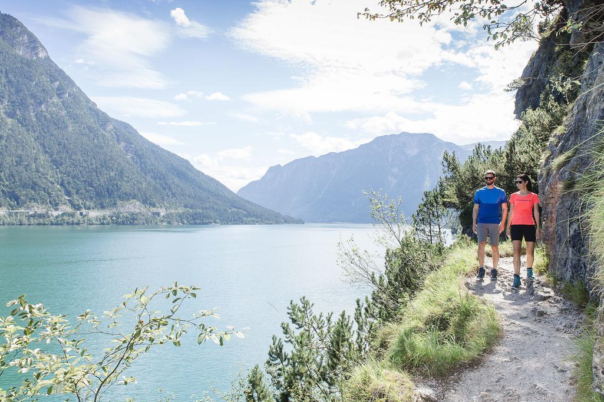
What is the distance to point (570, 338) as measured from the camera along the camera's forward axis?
575 centimetres

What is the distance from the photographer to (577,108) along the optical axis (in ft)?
23.7

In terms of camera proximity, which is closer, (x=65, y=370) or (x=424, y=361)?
(x=65, y=370)

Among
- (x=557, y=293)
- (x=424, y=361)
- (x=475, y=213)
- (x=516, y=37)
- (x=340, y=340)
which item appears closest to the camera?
(x=516, y=37)

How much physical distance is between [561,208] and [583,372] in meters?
3.60

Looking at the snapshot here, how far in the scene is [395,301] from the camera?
11.5 metres

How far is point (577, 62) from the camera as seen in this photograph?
16.4 m

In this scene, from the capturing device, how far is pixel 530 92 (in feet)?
81.1

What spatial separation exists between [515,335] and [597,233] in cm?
334

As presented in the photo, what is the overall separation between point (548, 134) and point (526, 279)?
27.8 ft

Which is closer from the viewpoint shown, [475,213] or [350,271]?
[475,213]

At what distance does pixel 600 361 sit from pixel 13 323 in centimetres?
588

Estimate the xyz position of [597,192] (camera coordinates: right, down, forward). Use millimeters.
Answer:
(2842, -81, 3793)

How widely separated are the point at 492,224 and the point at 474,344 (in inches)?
129

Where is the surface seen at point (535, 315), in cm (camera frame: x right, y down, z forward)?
(395, 193, 674)

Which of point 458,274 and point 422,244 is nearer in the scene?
point 458,274

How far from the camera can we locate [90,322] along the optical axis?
4.71 meters

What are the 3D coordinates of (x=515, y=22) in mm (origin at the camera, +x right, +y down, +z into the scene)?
(2563, -2150, 4683)

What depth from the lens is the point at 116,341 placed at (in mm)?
4783

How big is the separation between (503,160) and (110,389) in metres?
20.8

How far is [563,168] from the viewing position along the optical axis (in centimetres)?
702

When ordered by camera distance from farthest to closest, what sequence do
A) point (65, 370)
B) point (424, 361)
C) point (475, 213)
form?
point (475, 213) → point (424, 361) → point (65, 370)

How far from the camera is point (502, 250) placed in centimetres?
1202
